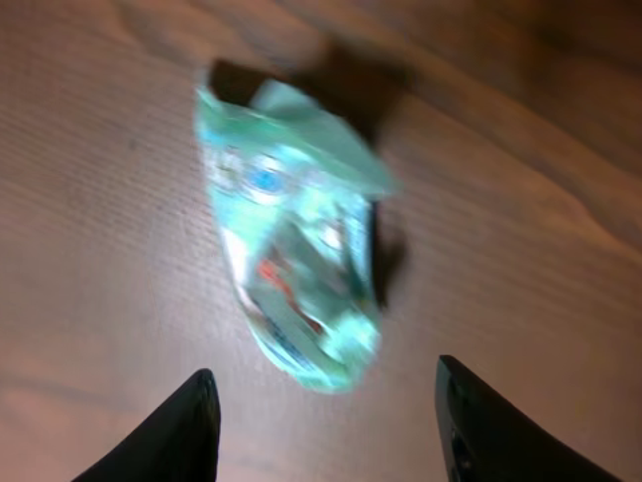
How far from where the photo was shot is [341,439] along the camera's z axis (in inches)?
8.58

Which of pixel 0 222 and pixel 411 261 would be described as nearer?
pixel 411 261

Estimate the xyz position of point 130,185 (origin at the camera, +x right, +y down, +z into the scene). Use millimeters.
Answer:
(-80, -23, 181)

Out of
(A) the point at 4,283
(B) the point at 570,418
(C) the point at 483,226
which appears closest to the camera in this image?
(C) the point at 483,226

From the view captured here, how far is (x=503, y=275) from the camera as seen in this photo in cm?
16.7

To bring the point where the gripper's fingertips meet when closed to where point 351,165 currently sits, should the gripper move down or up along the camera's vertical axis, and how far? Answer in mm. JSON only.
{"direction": "up", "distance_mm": 57}

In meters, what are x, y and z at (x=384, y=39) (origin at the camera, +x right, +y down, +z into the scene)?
(0.021, -0.066, 0.142)

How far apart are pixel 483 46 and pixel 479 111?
0.020 meters

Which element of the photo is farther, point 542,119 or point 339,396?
point 339,396

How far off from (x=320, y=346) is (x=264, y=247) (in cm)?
4.1

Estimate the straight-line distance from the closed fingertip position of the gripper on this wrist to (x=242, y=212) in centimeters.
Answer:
6.1

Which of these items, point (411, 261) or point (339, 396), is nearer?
point (411, 261)

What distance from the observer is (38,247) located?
20.4 centimetres

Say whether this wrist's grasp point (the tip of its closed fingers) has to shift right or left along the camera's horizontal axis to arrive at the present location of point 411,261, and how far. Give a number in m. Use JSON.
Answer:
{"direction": "right", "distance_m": 0.037}

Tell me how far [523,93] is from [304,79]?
0.073 m

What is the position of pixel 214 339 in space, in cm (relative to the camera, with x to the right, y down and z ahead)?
(-5.1, 4.7, 20.6)

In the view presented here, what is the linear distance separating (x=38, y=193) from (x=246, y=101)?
109 millimetres

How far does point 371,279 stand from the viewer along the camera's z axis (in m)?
0.178

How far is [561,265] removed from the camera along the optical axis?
16.2 cm

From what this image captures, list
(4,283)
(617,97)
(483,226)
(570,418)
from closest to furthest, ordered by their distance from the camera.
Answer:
(617,97), (483,226), (570,418), (4,283)

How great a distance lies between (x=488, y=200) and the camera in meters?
0.156

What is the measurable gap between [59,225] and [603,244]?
22.5 centimetres

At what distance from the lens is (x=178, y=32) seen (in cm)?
15.2

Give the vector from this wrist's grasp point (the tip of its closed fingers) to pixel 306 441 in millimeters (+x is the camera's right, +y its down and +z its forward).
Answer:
(-6, 68, 128)

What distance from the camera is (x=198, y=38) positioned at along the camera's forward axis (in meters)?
0.152

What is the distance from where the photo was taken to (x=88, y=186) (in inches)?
7.27

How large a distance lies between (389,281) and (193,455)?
4.40 inches
